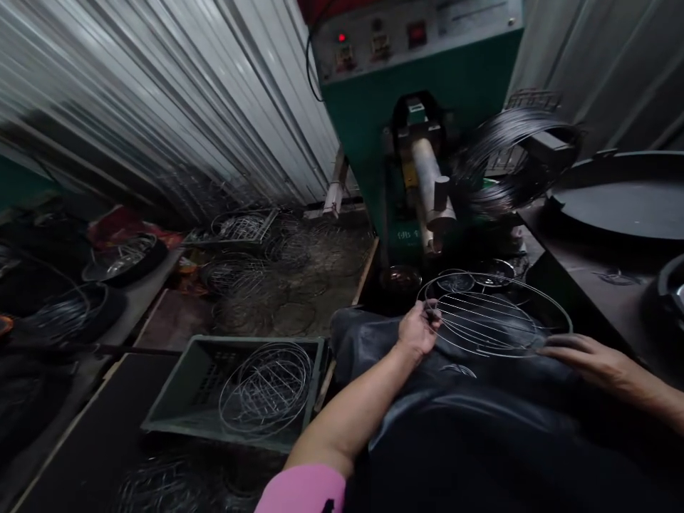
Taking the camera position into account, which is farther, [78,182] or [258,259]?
[78,182]

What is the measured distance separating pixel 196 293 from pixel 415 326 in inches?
52.54

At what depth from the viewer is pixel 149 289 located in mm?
1228

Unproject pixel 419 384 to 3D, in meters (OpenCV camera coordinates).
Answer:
(0.144, 0.313, 0.399)

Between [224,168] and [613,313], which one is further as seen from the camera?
[224,168]

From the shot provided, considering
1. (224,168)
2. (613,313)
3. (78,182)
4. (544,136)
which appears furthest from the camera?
(78,182)

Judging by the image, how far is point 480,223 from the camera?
0.873 meters

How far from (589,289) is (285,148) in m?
1.415

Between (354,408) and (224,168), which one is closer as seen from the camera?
(354,408)

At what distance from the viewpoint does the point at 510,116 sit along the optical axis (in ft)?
1.443

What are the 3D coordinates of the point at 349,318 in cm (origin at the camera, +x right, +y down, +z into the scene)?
(2.0, 21.2, 57.1)

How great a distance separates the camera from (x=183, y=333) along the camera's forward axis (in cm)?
121.3

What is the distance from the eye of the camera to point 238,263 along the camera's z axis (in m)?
1.382

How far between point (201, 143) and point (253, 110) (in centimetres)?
38.5

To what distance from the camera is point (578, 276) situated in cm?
50.5

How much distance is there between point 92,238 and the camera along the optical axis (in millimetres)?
1349

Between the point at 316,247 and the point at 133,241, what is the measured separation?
106.9 cm

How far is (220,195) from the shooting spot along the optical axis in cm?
139.7

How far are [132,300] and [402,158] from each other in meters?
1.475

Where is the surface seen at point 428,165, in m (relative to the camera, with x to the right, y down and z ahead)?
(0.150, -0.206, 0.381)

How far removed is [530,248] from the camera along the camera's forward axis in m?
1.128

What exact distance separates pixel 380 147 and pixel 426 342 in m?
0.548

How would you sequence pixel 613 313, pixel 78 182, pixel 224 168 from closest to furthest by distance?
pixel 613 313 < pixel 224 168 < pixel 78 182
